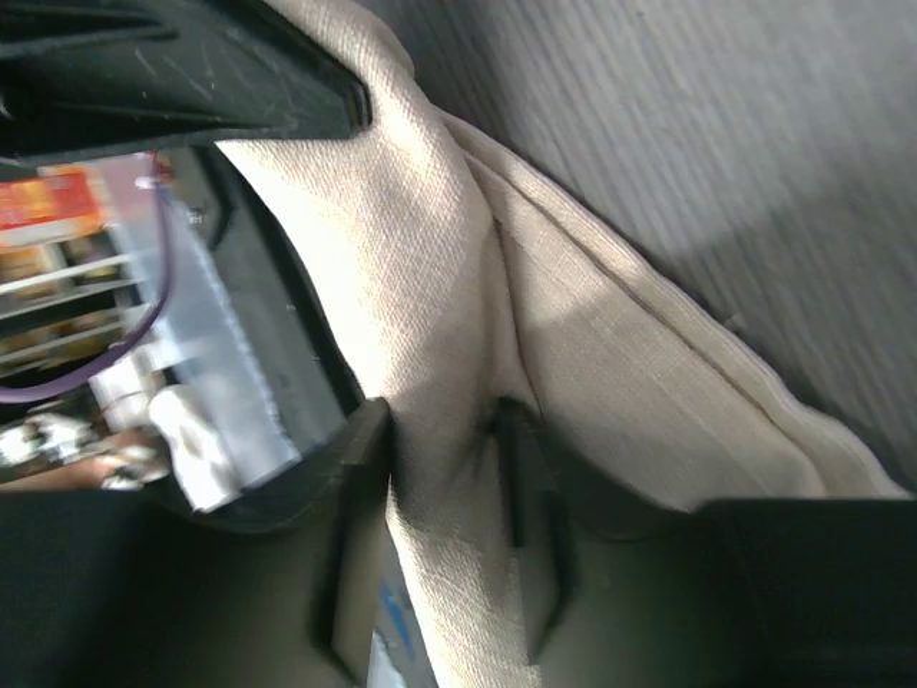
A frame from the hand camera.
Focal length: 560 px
(1) How far does the hand have to reach forward to get level with the cloth at (473, 287)?
Solution: 0.9 cm
(2) How far left or right should I steer the arm to line up with the cloth at (473, 287)?
Solution: 0.6 cm right
